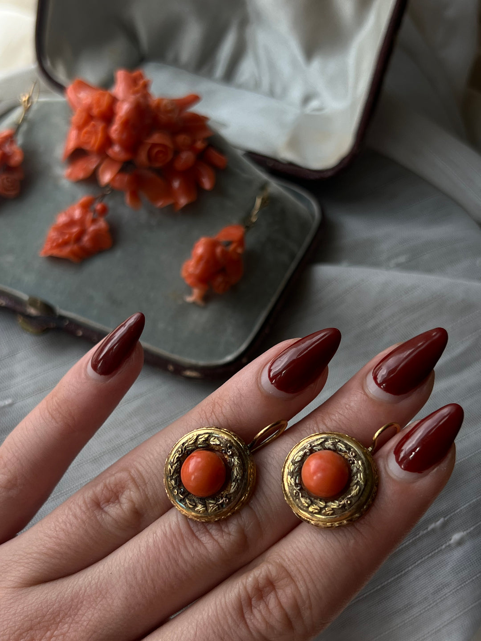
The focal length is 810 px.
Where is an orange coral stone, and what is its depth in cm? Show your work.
Pixel: (325, 473)
Edges: (308, 492), (341, 456)
Size in pixels = √((341 - 308)² + (492 - 456)²) = 49 px
True size ≈ 1.1 cm
Distance from the camera = focal length · true size / size in pixels = 810 · 1.1 / 49 = 18.2 cm
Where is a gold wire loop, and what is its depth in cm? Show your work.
Pixel: (27, 101)
Edges: (16, 127), (36, 81)
Size in pixels = √((36 - 16)² + (127 - 81)²) = 50 px
True size ≈ 1.7 cm
Distance from the camera = focal length · true size / size in pixels = 810 · 1.7 / 50 = 27.5 cm
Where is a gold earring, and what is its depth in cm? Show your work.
Pixel: (214, 470)
Edges: (171, 501), (285, 420)
Size in pixels = √((285 - 171)² + (501 - 420)²) = 140 px
True size ≈ 3.2 cm
Distance from the camera = focal length · true size / size in pixels = 810 · 3.2 / 140 = 18.5 cm
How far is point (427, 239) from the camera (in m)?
0.287
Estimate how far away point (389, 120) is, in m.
0.302
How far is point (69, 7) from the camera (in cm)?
30.1
